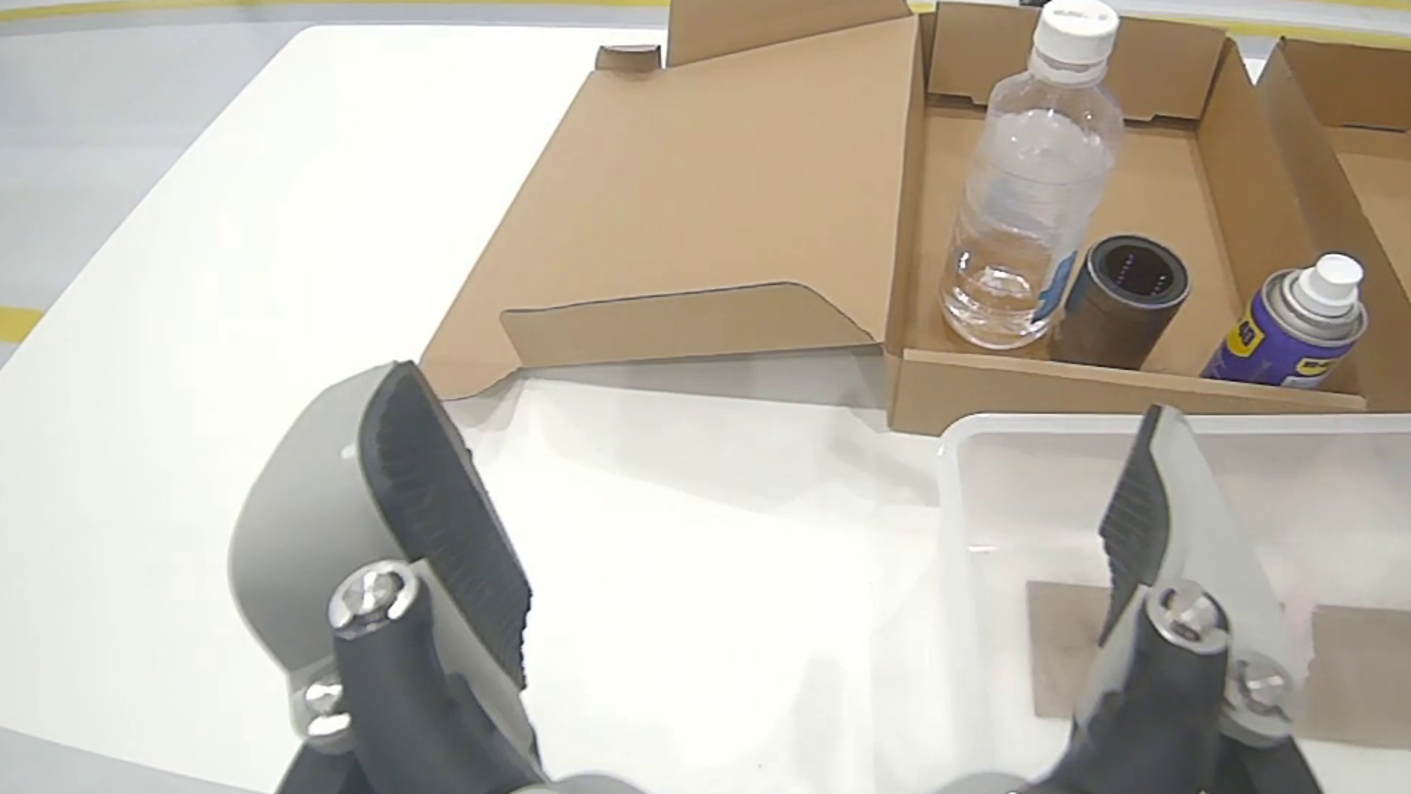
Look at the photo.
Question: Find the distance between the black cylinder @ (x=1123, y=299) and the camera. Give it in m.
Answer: 0.329

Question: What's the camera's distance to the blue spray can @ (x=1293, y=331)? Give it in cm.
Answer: 28.8

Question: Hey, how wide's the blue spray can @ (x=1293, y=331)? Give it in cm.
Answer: 4.5

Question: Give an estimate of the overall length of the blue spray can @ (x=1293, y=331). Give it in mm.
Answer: 64

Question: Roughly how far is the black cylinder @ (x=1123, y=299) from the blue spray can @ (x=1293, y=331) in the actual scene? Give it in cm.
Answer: 7.0

